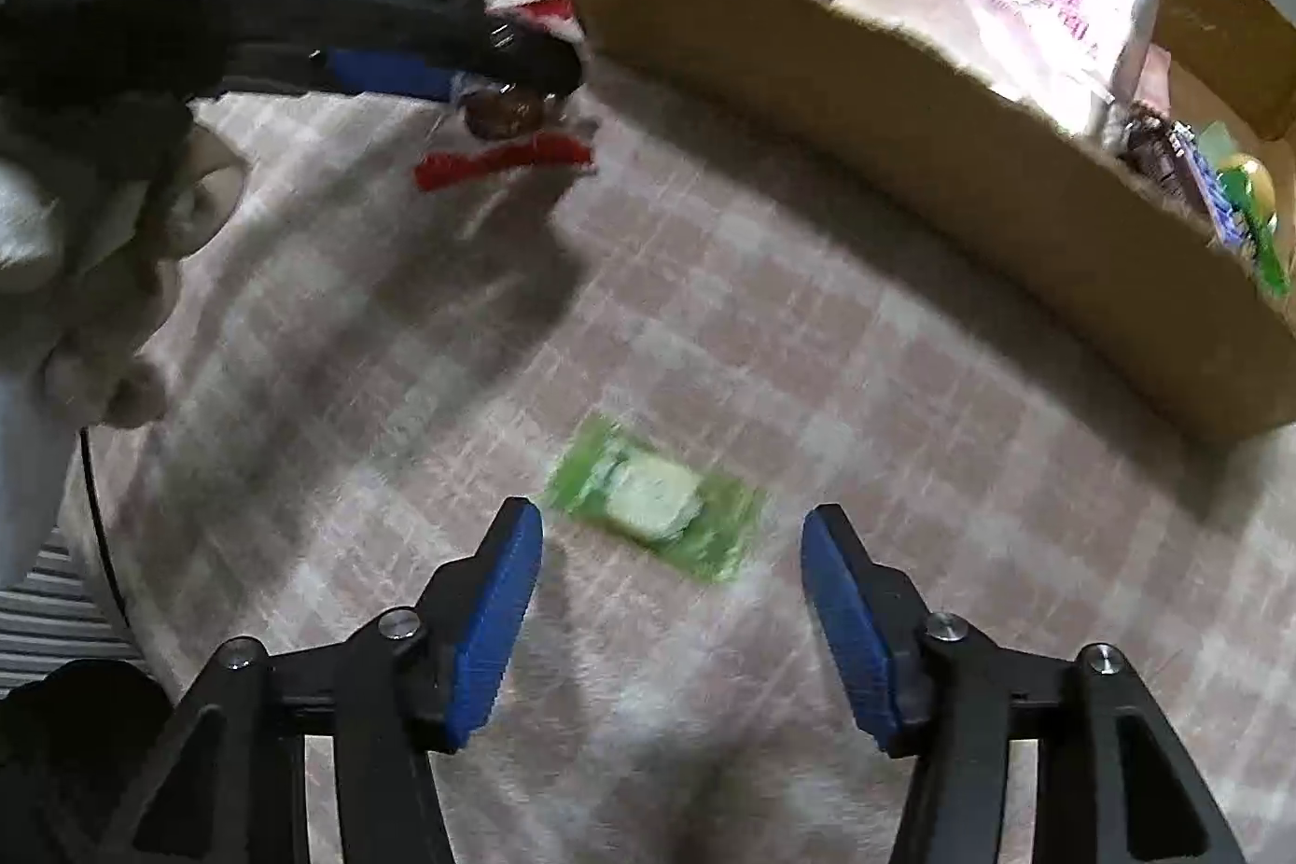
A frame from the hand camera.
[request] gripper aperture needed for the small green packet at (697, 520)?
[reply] Something like 2.2 centimetres.
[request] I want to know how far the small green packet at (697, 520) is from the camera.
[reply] Looks like 13.3 centimetres.
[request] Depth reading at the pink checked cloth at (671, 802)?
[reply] Maybe 11.0 centimetres.
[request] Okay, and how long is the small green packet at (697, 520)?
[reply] Roughly 5.0 centimetres at its longest.
